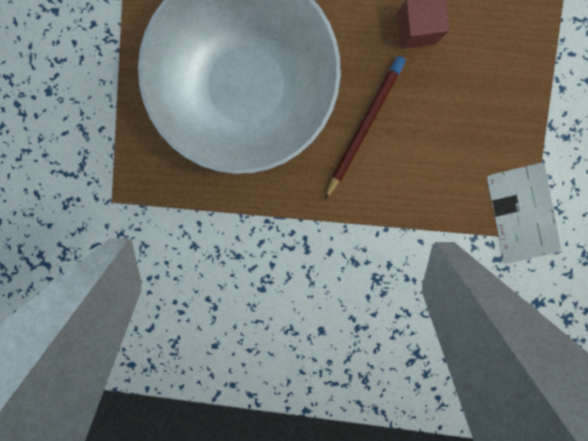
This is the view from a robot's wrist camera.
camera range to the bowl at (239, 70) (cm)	35.7
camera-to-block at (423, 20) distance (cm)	32.5
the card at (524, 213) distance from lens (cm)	37.1
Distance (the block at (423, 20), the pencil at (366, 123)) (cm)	9.4
